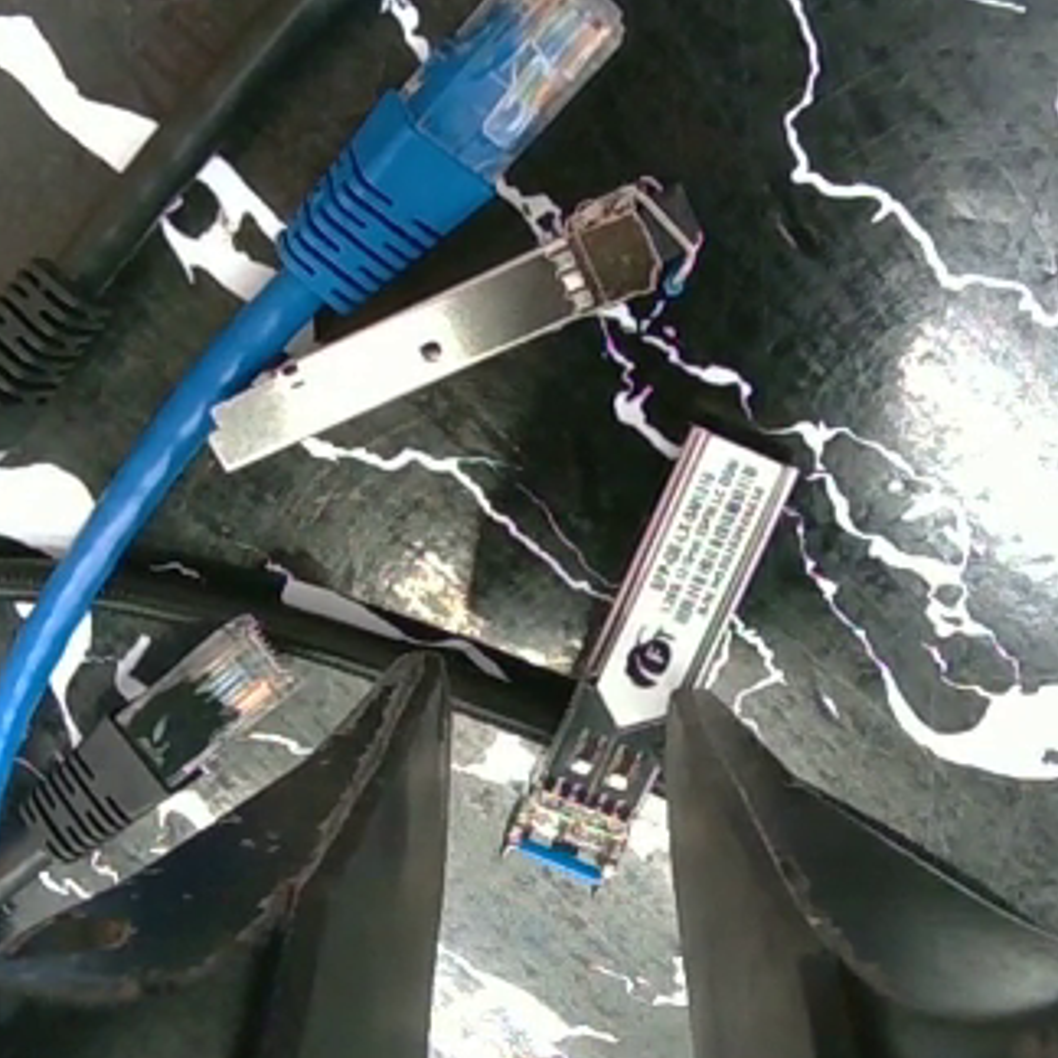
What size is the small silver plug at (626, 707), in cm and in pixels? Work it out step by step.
Actual size ≈ 5.5 cm
Opposite edges: (554, 866), (745, 447)
Apparent size = sqrt((745 - 554)^2 + (866 - 447)^2) = 460 px
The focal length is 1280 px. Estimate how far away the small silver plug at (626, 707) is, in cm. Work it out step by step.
Distance = focal length * actual size / apparent size = 1280 * 5.5 / 460 = 15.3 cm
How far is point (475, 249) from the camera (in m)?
0.147
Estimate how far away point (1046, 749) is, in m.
0.161
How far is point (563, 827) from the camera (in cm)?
15.5
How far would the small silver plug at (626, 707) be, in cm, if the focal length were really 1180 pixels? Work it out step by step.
Distance = focal length * actual size / apparent size = 1180 * 5.5 / 460 = 14.1 cm
